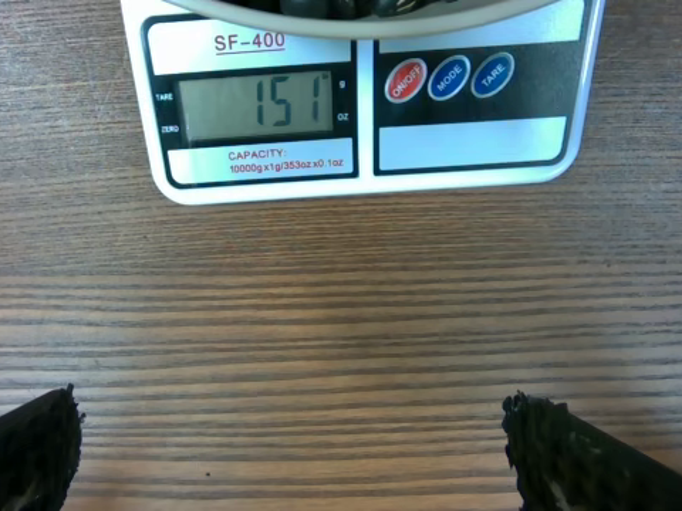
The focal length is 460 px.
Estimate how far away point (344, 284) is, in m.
0.194
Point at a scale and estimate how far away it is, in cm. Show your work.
Pixel: (289, 115)
Opposite edges: (139, 102), (586, 102)
Apparent size = 586 - 139 = 447 px
True size: about 15.2 cm
Depth = focal length * true size / apparent size = 460 * 15.2 / 447 = 15.6 cm
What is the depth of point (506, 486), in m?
0.223
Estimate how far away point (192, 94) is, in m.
0.153
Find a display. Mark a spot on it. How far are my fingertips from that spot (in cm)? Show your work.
Where the fingertips would meet: pixel (299, 419), depth: about 9.5 cm
Display: pixel (237, 107), depth: about 15.5 cm
Forward = object depth - fingertip depth = 15.5 - 9.5 = 6.0 cm
Right of the fingertips: about -2.1 cm
Down from the fingertips: about -8.4 cm
Total distance = sqrt(forward^2 + right^2 + down^2) = sqrt(6.0^2 + (-2.1)^2 + (-8.4)^2) = 10.5 cm
